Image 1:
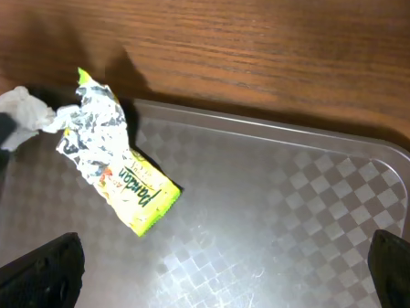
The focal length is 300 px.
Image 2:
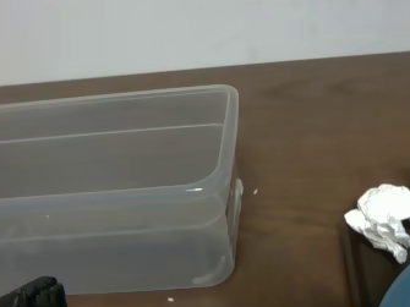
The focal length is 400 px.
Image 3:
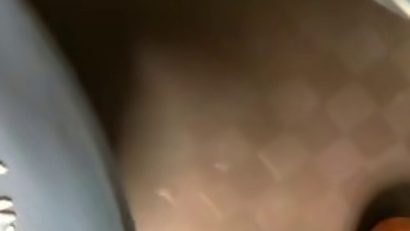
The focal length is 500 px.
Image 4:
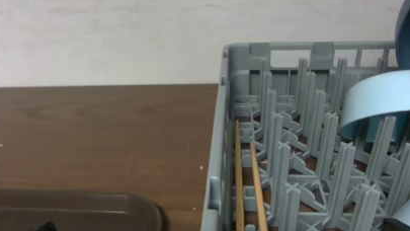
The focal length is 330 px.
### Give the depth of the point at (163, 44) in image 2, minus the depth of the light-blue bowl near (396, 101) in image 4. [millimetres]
310 mm

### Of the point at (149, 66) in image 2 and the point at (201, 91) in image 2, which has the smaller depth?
the point at (201, 91) in image 2

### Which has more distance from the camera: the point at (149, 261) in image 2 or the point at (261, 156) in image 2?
the point at (261, 156) in image 2

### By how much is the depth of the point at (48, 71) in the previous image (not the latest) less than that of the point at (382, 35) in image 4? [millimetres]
417 mm

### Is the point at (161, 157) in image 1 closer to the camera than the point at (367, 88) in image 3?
no

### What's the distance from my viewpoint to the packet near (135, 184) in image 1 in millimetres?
276 mm

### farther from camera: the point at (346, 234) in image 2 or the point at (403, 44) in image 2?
the point at (403, 44) in image 2

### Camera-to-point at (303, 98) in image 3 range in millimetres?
158 mm

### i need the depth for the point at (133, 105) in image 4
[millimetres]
552 mm

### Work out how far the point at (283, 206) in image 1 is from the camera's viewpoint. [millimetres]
251 mm

